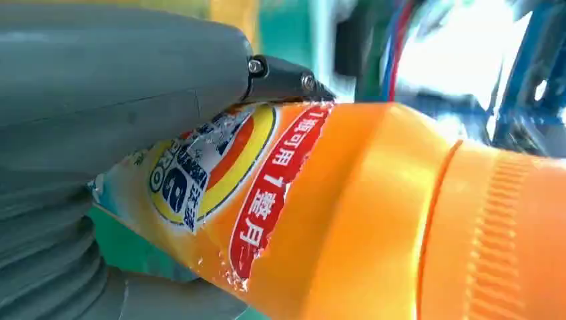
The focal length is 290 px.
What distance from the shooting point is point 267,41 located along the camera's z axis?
513 millimetres

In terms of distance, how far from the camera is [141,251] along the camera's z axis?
0.340 m

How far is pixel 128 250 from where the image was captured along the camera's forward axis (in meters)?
0.325

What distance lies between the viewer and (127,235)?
0.319m
